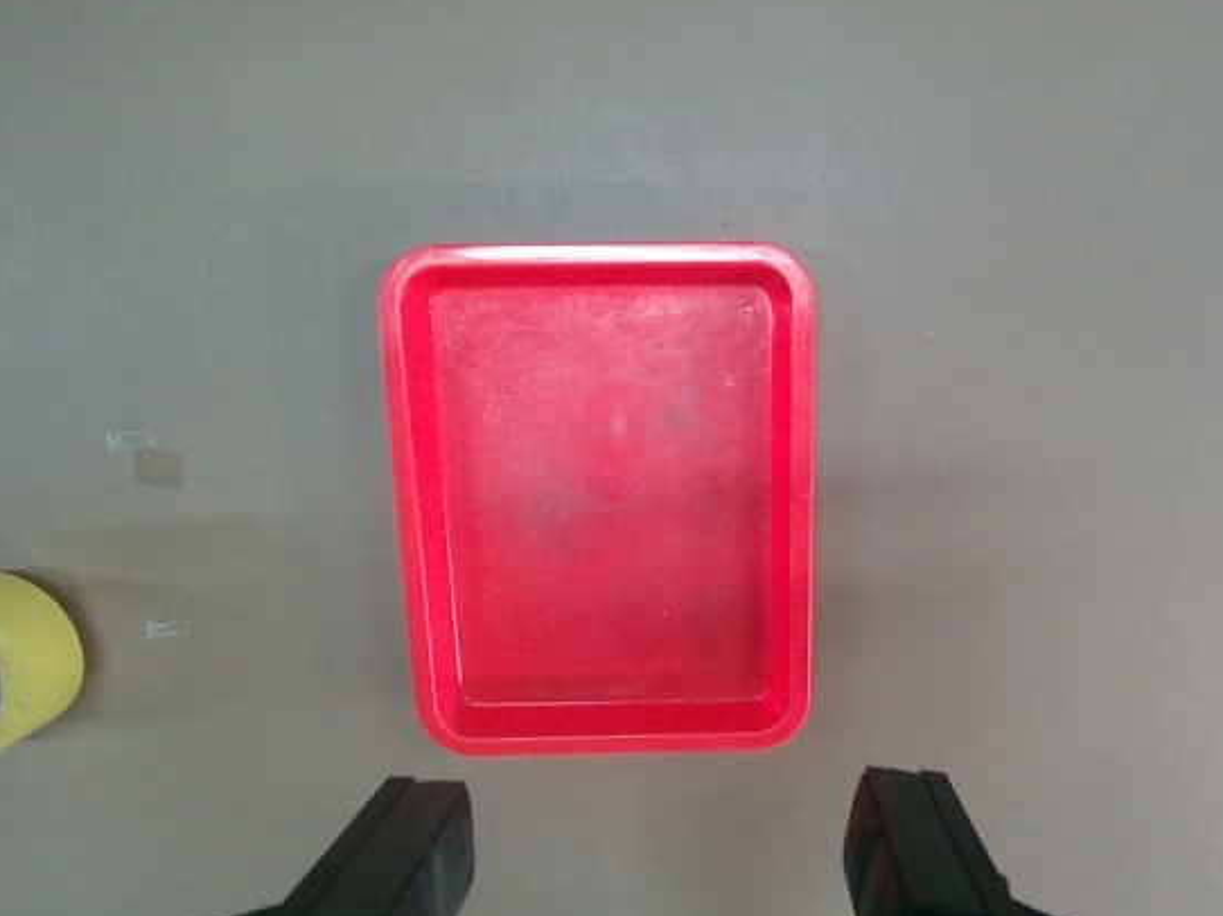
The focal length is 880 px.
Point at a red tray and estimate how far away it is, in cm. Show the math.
Pixel: (599, 404)
Edges: (596, 247), (601, 750)
Apparent size = sqrt((601 - 596)^2 + (750 - 247)^2) = 503 px
True size ≈ 32.8 cm
Distance from the camera = focal length * true size / apparent size = 880 * 32.8 / 503 = 57.4 cm
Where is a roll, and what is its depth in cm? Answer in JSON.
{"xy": [37, 646], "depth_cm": 55.1}
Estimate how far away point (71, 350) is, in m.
0.554
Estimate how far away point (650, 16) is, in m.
0.521
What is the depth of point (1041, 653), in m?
0.616
